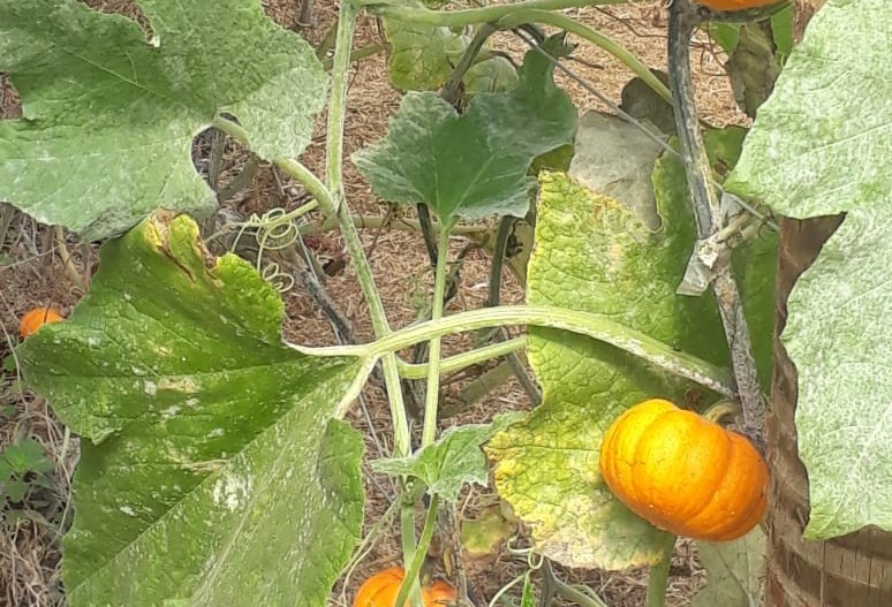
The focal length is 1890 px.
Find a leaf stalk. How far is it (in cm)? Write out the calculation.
Position in the image: (558, 323)
Endpoints: (295, 347), (727, 374)
Span in pixels = √((727 - 295)² + (374 - 347)²) = 433 px
Physical span ≈ 21.7 cm
Depth = focal length × physical span / span in pixels = 1890 × 21.7 / 433 = 94.7 cm
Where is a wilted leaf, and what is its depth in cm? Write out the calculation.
Position in the image: (471, 148)
Endpoints: (372, 184), (573, 108)
Span in pixels = √((573 - 372)² + (184 - 108)²) = 215 px
Physical span ≈ 12.4 cm
Depth = focal length × physical span / span in pixels = 1890 × 12.4 / 215 = 109.0 cm
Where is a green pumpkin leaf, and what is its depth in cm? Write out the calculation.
Position in the image: (601, 372)
Endpoints: (562, 562), (659, 161)
Span in pixels = √((659 - 562)² + (562 - 161)²) = 413 px
Physical span ≈ 21.0 cm
Depth = focal length × physical span / span in pixels = 1890 × 21.0 / 413 = 96.1 cm
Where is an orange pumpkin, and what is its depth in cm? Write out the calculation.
Position in the image: (685, 472)
Endpoints: (606, 433), (764, 513)
Span in pixels = √((764 - 606)² + (513 - 433)²) = 177 px
Physical span ≈ 8.6 cm
Depth = focal length × physical span / span in pixels = 1890 × 8.6 / 177 = 91.8 cm
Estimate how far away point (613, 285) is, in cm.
96.5
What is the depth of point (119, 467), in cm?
101.1
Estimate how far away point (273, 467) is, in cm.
96.5
